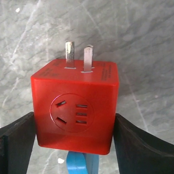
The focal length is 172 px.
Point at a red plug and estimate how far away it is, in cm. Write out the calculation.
Location: (75, 88)
Edge pixels: (32, 91), (116, 102)
Apparent size = sqrt((116 - 32)^2 + (102 - 91)^2) = 85 px
Actual size: about 6.0 cm
Distance from the camera = focal length * actual size / apparent size = 172 * 6.0 / 85 = 12.1 cm
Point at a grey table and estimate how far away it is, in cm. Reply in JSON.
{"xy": [166, 47], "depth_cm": 14.7}
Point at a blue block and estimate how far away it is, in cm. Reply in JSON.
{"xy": [81, 173], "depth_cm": 14.4}
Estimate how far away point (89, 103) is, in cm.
11.8
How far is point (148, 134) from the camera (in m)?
0.093
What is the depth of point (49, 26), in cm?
15.5
